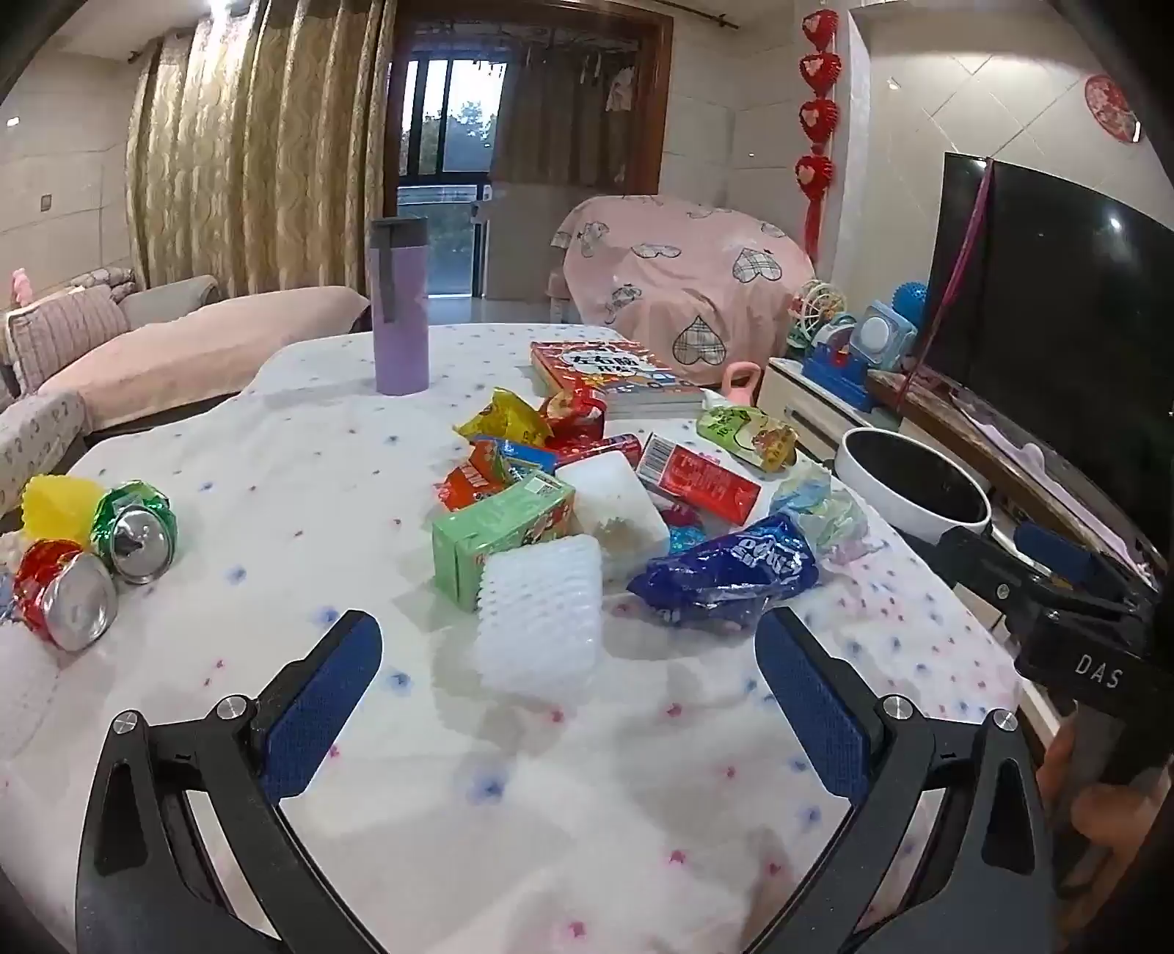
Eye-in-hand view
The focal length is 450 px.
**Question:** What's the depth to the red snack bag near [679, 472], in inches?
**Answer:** 11.6

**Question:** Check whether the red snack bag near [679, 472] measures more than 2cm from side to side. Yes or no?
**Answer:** Yes.

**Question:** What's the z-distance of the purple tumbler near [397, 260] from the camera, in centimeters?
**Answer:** 39.3

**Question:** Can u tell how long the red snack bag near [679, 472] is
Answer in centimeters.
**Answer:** 8.2

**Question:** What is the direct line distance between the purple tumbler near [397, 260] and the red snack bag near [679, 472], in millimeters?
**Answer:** 339

